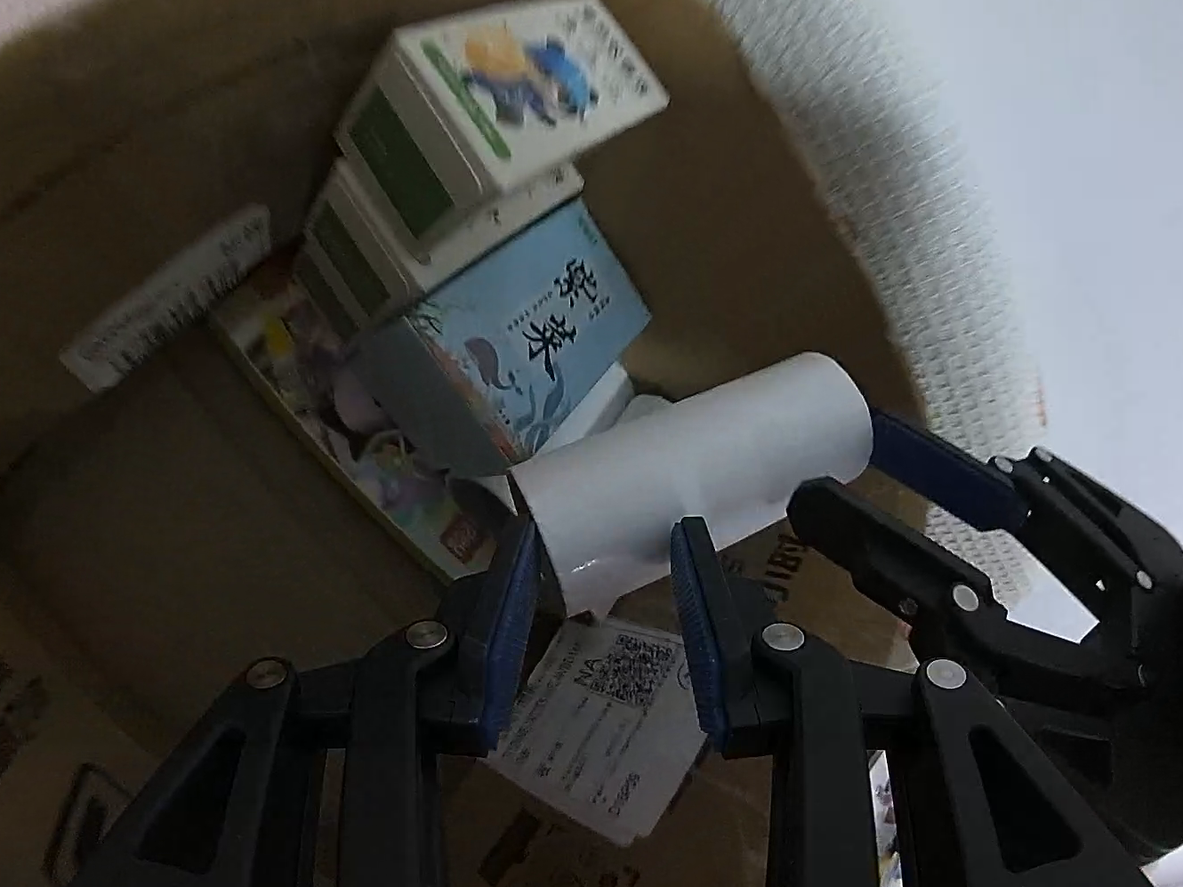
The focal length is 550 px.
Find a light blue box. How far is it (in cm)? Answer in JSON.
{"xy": [530, 335], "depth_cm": 17.9}
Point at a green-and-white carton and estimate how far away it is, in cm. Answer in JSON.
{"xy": [503, 86], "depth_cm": 11.7}
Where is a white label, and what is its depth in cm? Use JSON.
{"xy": [601, 727], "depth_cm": 17.0}
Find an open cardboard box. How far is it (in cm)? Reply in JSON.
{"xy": [717, 33], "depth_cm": 14.9}
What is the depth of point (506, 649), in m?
0.081
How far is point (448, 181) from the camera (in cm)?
11.7
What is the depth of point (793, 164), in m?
0.166
